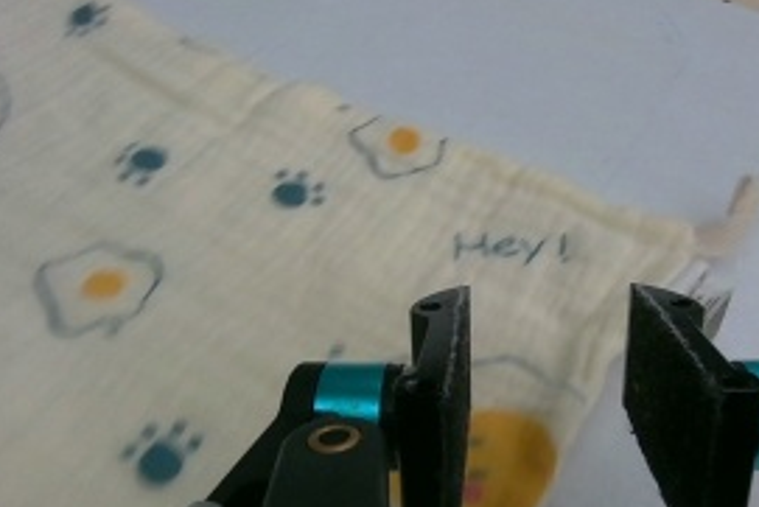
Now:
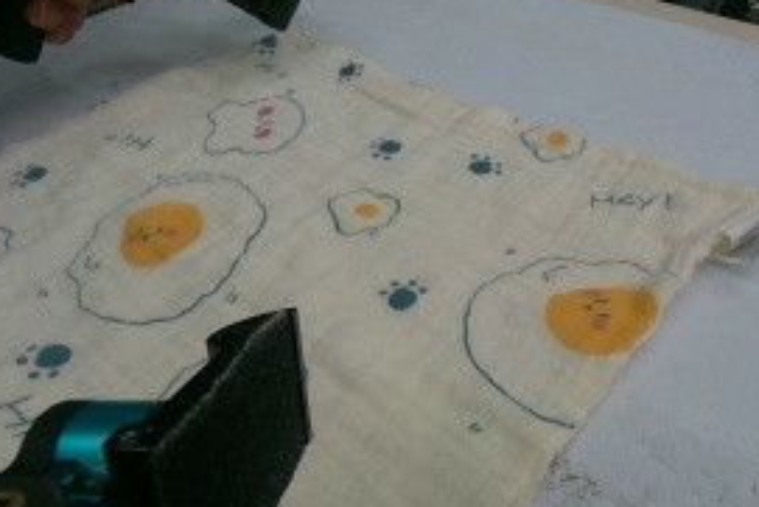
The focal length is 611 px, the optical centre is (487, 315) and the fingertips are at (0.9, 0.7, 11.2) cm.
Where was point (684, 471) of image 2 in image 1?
out of view
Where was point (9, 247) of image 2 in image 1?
out of view
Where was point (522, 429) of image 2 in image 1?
out of view
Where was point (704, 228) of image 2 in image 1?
[616, 299]
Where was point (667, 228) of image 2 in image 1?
[565, 297]
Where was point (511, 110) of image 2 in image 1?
[336, 90]
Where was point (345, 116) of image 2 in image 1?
[76, 101]
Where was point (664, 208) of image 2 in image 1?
[559, 260]
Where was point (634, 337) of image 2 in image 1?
out of view
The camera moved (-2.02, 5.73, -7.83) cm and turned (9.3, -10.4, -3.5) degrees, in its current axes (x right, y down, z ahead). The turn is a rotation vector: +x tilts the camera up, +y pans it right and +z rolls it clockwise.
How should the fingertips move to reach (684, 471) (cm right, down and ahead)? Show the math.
Same point in image 1: out of view, so can't triangulate
Estimated depth ≈ 16.9 cm
Right of the camera = (x − centre x) × depth ÷ focal length = (684 − 487) × 16.9 ÷ 611 = 5.4 cm
Down from the camera = (y − centre y) × depth ÷ focal length = (471 − 315) × 16.9 ÷ 611 = 4.3 cm
From the fingertips = (right, down, depth) − fingertips = (5.4, 4.3, 16.9) − (0.9, 0.7, 11.2) = (4.5, 3.6, 5.7) cm
Would closing now pinch that exact spot? no
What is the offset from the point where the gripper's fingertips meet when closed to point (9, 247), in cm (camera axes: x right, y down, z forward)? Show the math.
Same point in image 1: out of view, so can't triangulate
Estimated depth ≈ 24.3 cm
Right of the camera ≈ -19.2 cm
Down from the camera ≈ -2.7 cm
From the fingertips = (right, down, depth) − fingertips = (-19.2, -2.7, 24.3) − (0.9, 0.7, 11.2) = (-20.1, -3.4, 13.1) cm
Would closing now pinch that exact spot? no
